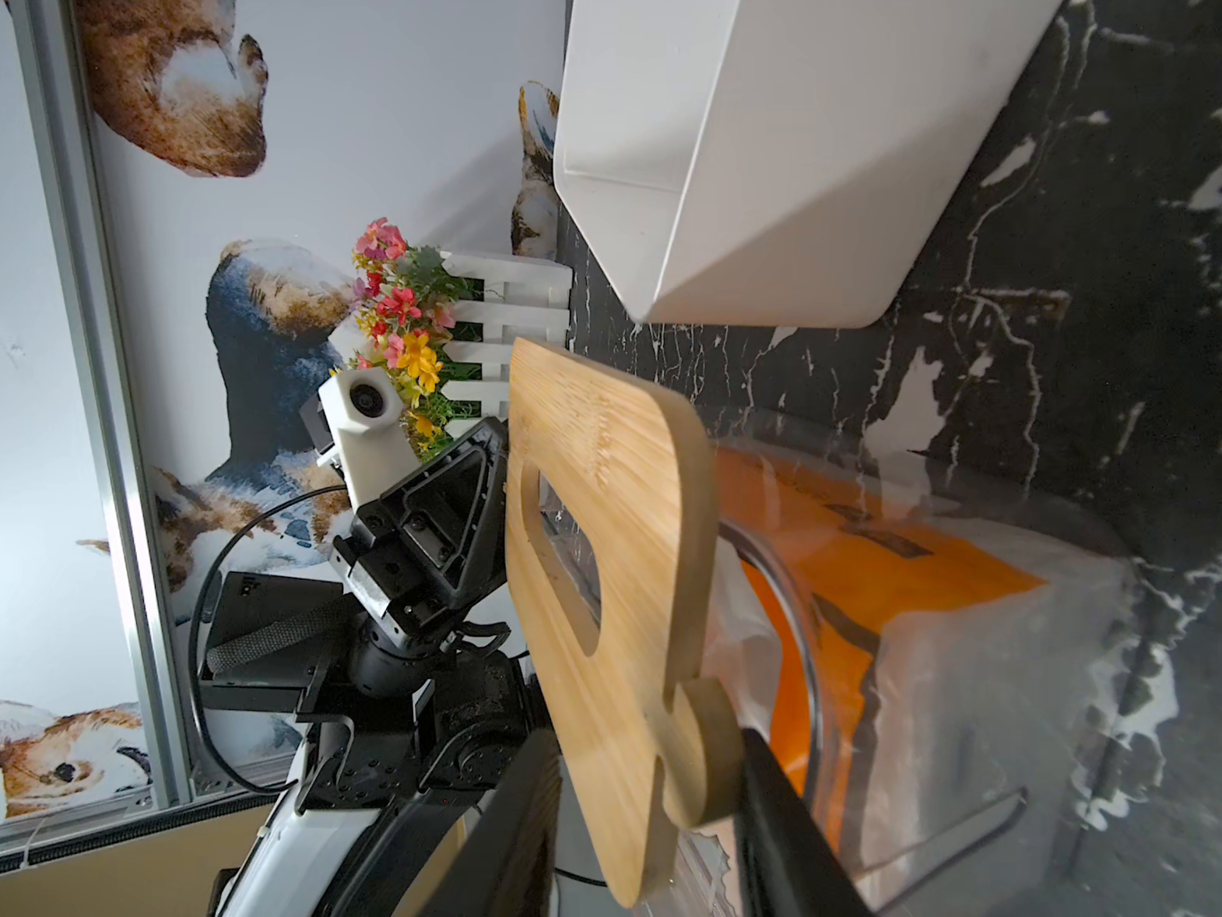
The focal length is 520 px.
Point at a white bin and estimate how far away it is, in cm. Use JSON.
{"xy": [809, 145], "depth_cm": 13.5}
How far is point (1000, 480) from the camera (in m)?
0.156
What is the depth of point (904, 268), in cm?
17.6
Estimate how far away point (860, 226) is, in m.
0.159
